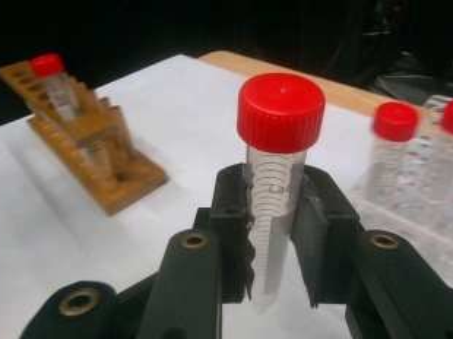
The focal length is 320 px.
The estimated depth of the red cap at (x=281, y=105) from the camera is 2 inches.
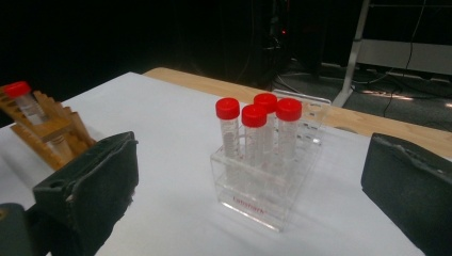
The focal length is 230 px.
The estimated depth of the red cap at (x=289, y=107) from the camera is 7 inches.
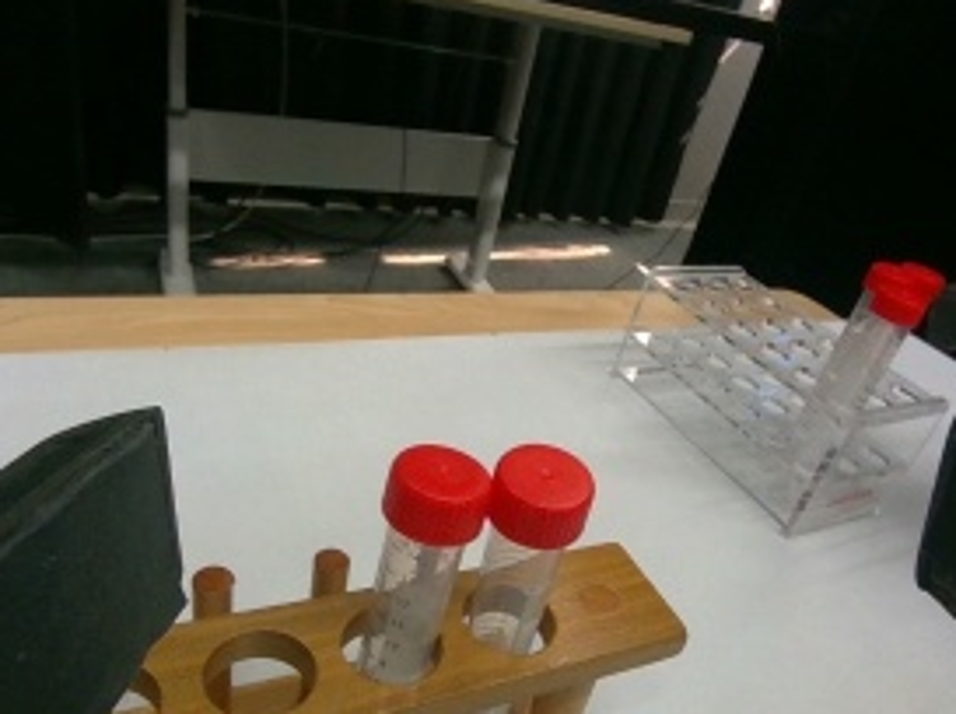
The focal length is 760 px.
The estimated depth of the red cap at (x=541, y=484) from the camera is 6 inches.
